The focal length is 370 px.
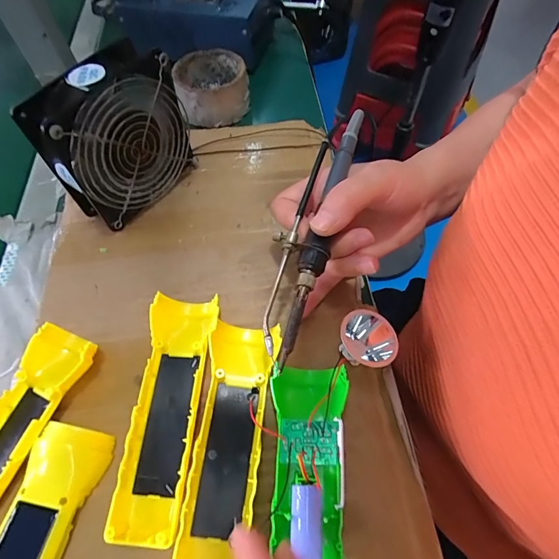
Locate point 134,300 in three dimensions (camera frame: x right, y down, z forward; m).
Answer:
(-0.126, 0.018, 0.319)

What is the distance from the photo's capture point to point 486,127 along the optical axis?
0.34m

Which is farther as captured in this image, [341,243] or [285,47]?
[285,47]

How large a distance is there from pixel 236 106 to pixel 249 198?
0.434 ft

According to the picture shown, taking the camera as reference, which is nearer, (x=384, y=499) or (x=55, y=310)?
(x=384, y=499)

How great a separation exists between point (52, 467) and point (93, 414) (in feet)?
0.14

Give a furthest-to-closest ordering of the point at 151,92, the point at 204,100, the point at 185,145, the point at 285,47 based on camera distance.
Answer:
1. the point at 285,47
2. the point at 204,100
3. the point at 185,145
4. the point at 151,92

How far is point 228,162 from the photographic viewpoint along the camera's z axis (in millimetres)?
406

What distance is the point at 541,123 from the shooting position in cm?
22.2

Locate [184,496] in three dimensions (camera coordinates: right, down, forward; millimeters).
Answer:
(-58, 134, 227)

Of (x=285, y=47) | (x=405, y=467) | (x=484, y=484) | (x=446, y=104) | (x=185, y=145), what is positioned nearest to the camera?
(x=484, y=484)

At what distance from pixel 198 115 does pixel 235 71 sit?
7.9 centimetres

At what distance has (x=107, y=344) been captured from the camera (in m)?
0.30

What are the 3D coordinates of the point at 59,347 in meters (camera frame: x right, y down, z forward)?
(-0.173, 0.053, 0.289)

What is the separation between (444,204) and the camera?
1.057 ft

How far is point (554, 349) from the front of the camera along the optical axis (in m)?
0.19

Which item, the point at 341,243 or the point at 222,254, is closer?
the point at 341,243

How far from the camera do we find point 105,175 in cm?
31.1

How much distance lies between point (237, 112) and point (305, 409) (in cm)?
34.7

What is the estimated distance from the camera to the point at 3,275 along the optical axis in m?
0.35

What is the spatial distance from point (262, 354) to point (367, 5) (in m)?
1.03

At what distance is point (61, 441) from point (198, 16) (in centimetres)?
50.0

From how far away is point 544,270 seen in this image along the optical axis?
0.660 feet
